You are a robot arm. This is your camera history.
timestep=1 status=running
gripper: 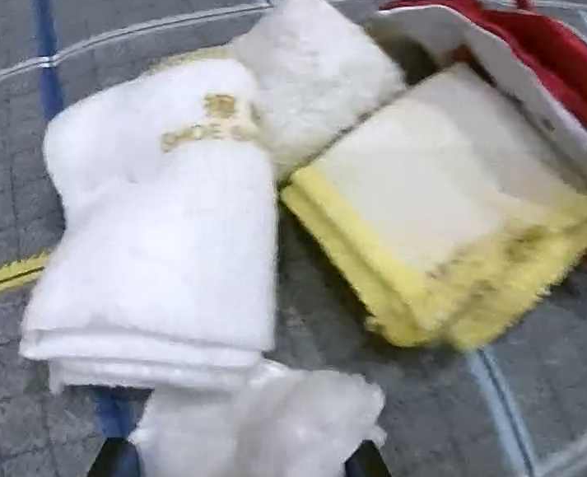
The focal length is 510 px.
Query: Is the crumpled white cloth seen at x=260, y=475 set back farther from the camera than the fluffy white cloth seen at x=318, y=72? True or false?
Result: false
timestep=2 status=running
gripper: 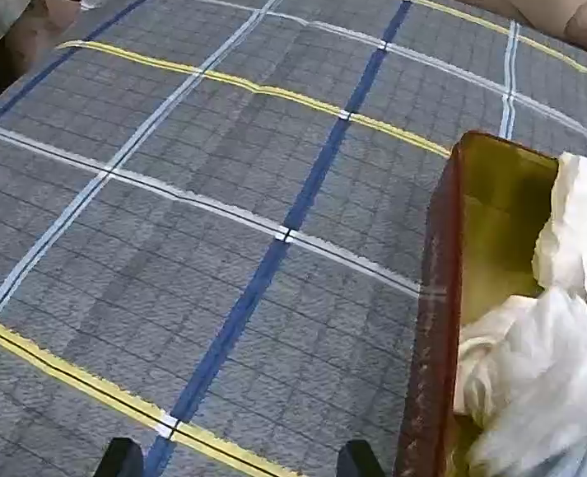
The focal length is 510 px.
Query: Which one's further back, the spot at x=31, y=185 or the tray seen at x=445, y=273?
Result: the spot at x=31, y=185
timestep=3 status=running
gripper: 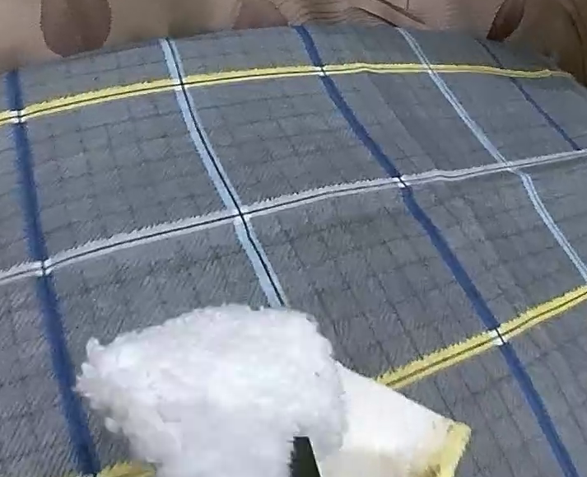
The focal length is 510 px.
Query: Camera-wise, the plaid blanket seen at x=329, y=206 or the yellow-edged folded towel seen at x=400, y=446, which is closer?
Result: the yellow-edged folded towel
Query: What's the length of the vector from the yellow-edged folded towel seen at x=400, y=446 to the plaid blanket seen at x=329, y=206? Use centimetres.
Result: approximately 14.4 cm
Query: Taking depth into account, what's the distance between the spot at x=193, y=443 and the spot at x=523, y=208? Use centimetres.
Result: approximately 29.3 cm
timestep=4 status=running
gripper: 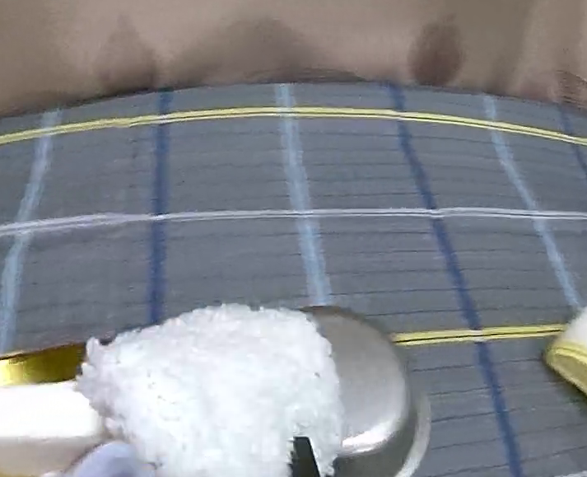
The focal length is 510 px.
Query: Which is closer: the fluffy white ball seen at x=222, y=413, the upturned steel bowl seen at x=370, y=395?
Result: the fluffy white ball
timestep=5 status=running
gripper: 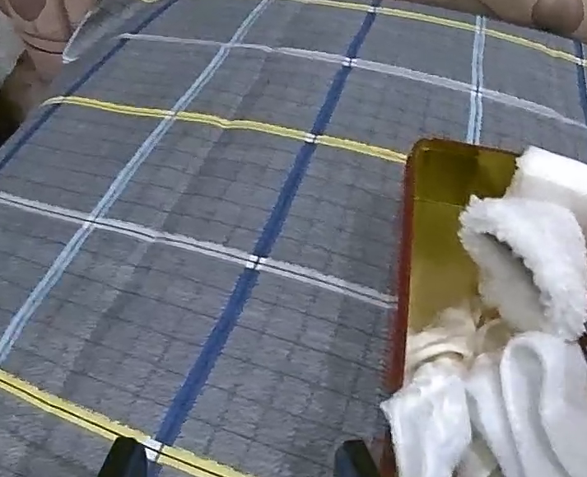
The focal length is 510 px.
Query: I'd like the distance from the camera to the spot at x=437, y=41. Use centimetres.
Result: approximately 42.4 cm
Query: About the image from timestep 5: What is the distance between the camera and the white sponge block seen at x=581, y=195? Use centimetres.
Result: approximately 20.6 cm
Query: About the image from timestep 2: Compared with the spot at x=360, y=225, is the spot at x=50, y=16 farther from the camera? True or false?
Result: true
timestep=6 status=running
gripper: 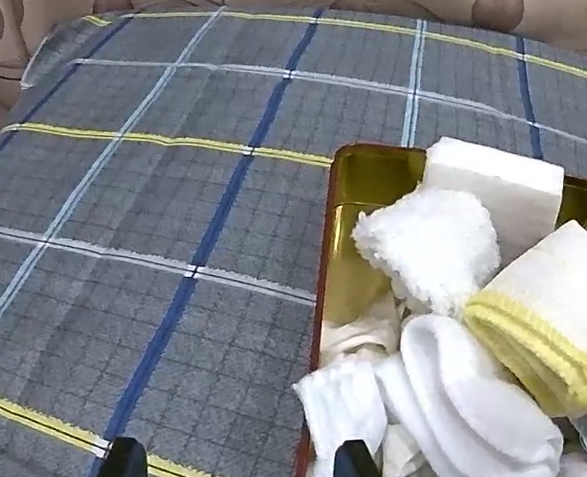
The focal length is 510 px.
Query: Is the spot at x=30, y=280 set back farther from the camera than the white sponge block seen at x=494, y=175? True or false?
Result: true
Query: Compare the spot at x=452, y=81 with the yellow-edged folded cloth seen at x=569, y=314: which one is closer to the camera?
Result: the yellow-edged folded cloth seen at x=569, y=314
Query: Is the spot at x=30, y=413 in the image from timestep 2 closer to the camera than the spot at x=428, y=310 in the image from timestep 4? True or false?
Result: true
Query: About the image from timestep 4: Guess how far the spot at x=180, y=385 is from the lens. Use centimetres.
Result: approximately 10.0 cm
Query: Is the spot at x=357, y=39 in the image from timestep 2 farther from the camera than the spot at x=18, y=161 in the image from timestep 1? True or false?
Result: true
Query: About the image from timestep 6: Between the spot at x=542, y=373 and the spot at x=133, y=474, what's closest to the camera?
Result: the spot at x=133, y=474
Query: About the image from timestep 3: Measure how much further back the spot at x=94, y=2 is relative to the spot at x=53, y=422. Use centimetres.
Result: approximately 10.3 cm
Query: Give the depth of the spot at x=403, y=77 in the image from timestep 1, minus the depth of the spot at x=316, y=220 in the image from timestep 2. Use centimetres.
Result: -11.5 cm
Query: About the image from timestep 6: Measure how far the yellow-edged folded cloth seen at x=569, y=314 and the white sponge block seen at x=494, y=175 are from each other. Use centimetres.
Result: approximately 8.5 cm
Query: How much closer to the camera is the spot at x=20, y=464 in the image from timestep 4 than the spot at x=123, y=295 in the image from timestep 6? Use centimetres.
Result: 7.3 cm
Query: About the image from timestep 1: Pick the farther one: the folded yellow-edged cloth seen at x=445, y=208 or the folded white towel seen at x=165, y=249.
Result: the folded yellow-edged cloth
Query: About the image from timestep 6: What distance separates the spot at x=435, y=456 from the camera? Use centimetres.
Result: approximately 16.7 cm
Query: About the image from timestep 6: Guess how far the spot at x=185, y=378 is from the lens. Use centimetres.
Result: approximately 23.3 cm
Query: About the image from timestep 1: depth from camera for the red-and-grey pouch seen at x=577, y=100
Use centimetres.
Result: approximately 10.5 cm
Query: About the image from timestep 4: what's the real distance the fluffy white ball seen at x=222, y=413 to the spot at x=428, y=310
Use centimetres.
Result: approximately 25.3 cm
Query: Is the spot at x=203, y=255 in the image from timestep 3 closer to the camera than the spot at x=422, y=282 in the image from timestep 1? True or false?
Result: false
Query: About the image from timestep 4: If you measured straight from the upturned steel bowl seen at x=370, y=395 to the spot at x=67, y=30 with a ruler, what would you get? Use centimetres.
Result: approximately 35.9 cm
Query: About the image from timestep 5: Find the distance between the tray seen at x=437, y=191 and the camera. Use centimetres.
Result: approximately 28.1 cm
